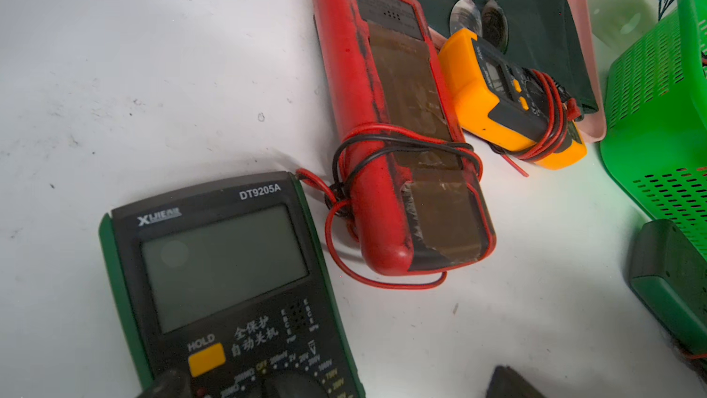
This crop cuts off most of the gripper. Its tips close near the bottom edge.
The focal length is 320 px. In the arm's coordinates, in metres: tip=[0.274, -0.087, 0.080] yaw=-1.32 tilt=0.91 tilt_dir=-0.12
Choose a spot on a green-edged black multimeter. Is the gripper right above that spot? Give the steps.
Green-edged black multimeter: at (215, 260)
Spot straight below the gripper: (297, 367)
Error right in the picture ≈ -0.036 m
Error up in the picture ≈ 0.039 m
Picture right, in the arm's axes = (cos(yaw), sin(yaw)) = (cos(-1.32), sin(-1.32)) = (0.248, -0.969)
Picture up, in the arm's axes = (-sin(yaw), cos(yaw)) = (0.969, 0.248)
Move = error right * picture right + error up * picture up = -0.036 * (0.248, -0.969) + 0.039 * (0.969, 0.248) = (0.029, 0.045) m
Goal = tip + move = (0.274, -0.087) + (0.029, 0.045) = (0.303, -0.042) m
Length of the move = sqrt(0.029^2 + 0.045^2) = 0.054 m
Lined up (within 0.02 m)? 0.054 >= 0.02, so no
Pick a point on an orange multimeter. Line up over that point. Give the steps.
Orange multimeter: at (504, 101)
Spot straight below the gripper: (297, 367)
Error right in the picture ≈ 0.131 m
Error up in the picture ≈ 0.147 m
Picture right, in the arm's axes = (cos(yaw), sin(yaw)) = (cos(-1.32), sin(-1.32)) = (0.248, -0.969)
Picture up, in the arm's axes = (-sin(yaw), cos(yaw)) = (0.969, 0.248)
Move = error right * picture right + error up * picture up = 0.131 * (0.248, -0.969) + 0.147 * (0.969, 0.248) = (0.175, -0.090) m
Goal = tip + move = (0.274, -0.087) + (0.175, -0.090) = (0.449, -0.177) m
Length of the move = sqrt(0.175^2 + (-0.090)^2) = 0.197 m
Lined up before the move (within 0.02 m)? 0.197 >= 0.02, so no
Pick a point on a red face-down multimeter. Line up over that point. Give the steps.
Red face-down multimeter: at (413, 190)
Spot straight below the gripper: (297, 367)
Error right in the picture ≈ 0.054 m
Error up in the picture ≈ 0.077 m
Picture right, in the arm's axes = (cos(yaw), sin(yaw)) = (cos(-1.32), sin(-1.32)) = (0.248, -0.969)
Picture up, in the arm's axes = (-sin(yaw), cos(yaw)) = (0.969, 0.248)
Move = error right * picture right + error up * picture up = 0.054 * (0.248, -0.969) + 0.077 * (0.969, 0.248) = (0.088, -0.033) m
Goal = tip + move = (0.274, -0.087) + (0.088, -0.033) = (0.362, -0.120) m
Length of the move = sqrt(0.088^2 + (-0.033)^2) = 0.094 m
Lined up before the move (within 0.02 m)? 0.094 >= 0.02, so no
